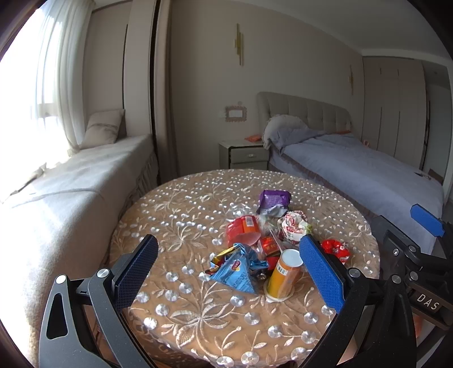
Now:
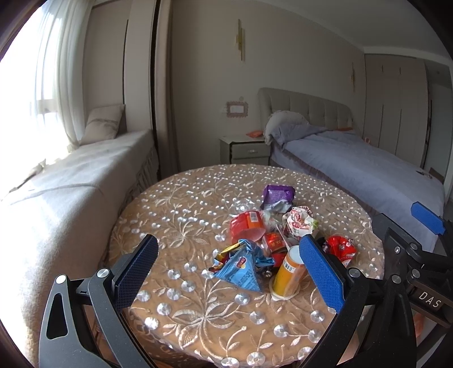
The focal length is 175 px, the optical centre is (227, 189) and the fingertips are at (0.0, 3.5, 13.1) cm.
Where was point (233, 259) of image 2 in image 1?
[228, 262]
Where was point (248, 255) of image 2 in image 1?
[242, 258]
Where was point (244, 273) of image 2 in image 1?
[238, 276]
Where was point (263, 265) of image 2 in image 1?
[258, 268]
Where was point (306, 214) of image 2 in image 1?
[300, 218]
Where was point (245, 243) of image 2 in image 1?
[239, 247]
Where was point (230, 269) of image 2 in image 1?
[225, 271]
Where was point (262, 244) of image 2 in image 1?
[258, 248]
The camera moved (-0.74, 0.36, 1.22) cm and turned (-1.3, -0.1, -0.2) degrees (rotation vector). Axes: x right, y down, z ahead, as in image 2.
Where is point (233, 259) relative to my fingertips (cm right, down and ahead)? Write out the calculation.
In image 1: (228, 262)
Lens distortion: small
Corrected for the turn = (228, 262) rotated by (1.3, 0.1, 0.2) degrees = (228, 257)
Parallax in x = 228 - 233 = -5 px, too small to triangulate
Depth ≈ 24.0 cm
Right of the camera ≈ 0.9 cm
Down from the camera ≈ 10.1 cm
From the fingertips = (right, down, depth) - fingertips = (0.9, 10.1, 24.0) - (0.0, 3.5, 13.1) = (0.9, 6.6, 10.9) cm
Is that point where the fingertips would close? no
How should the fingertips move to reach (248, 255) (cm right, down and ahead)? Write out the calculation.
In image 1: (242, 258)
Lens distortion: small
Corrected for the turn = (242, 258) rotated by (1.3, 0.1, 0.2) degrees = (242, 254)
Parallax in x = 242 - 248 = -6 px, too small to triangulate
Depth ≈ 23.9 cm
Right of the camera ≈ 3.1 cm
Down from the camera ≈ 9.6 cm
From the fingertips = (right, down, depth) - fingertips = (3.1, 9.6, 23.9) - (0.0, 3.5, 13.1) = (3.1, 6.1, 10.8) cm
Is that point where the fingertips would close? no
